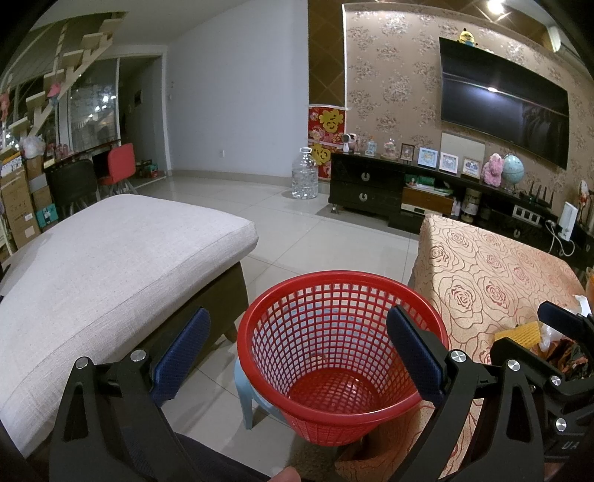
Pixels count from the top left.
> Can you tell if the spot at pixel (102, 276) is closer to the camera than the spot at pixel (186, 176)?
yes
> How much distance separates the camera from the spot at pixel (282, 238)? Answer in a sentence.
In this image, the depth of the spot at pixel (282, 238) is roughly 1.34 m.
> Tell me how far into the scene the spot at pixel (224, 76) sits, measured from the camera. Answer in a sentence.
Relative to the camera, the spot at pixel (224, 76) sits at a depth of 1.98 m.
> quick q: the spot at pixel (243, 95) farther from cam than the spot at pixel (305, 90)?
yes
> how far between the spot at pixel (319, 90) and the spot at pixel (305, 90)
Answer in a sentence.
A string stretched from the spot at pixel (319, 90) to the spot at pixel (305, 90) would measure 0.15 m.
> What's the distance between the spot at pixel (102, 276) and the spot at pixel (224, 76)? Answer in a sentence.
The segment joining the spot at pixel (102, 276) and the spot at pixel (224, 76) has a length of 2.62 m.
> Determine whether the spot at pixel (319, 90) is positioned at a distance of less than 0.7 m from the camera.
no
